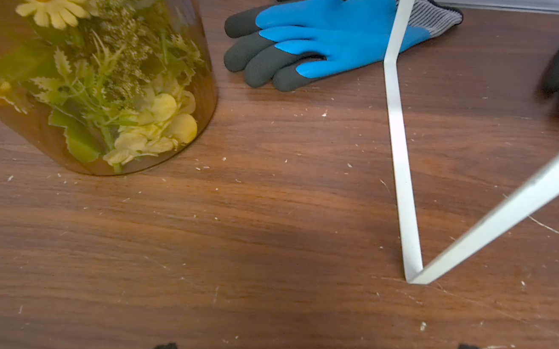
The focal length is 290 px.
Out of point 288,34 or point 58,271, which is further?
point 288,34

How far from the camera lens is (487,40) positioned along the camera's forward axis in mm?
291

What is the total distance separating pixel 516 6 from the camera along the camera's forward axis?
1.085 feet

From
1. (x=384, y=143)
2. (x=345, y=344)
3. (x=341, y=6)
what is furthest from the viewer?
(x=341, y=6)

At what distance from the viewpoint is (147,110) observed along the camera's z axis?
19.8 cm

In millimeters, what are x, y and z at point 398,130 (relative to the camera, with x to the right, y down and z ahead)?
(101, -34, 233)

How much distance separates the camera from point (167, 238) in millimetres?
199

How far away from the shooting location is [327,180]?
21.4cm

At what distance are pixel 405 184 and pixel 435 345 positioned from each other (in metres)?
0.101

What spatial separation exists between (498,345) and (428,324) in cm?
4.2

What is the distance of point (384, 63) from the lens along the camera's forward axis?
27.1 centimetres

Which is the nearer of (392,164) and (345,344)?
(345,344)

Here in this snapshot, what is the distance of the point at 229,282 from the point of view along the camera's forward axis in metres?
0.181

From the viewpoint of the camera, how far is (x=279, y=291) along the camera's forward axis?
6.95 inches

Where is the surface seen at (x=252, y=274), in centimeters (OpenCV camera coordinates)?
(-1.6, 6.0, 18.2)

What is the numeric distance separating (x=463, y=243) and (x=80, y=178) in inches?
9.89

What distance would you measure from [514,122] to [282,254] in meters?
0.232

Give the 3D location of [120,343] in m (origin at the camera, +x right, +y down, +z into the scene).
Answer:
(-0.088, 0.090, 0.168)

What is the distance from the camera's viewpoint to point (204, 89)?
0.230 meters

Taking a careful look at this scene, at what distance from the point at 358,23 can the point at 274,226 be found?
8.02 inches

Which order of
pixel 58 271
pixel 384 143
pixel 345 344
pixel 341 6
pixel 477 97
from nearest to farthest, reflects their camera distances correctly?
pixel 345 344
pixel 58 271
pixel 384 143
pixel 477 97
pixel 341 6

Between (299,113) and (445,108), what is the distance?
13.1 centimetres
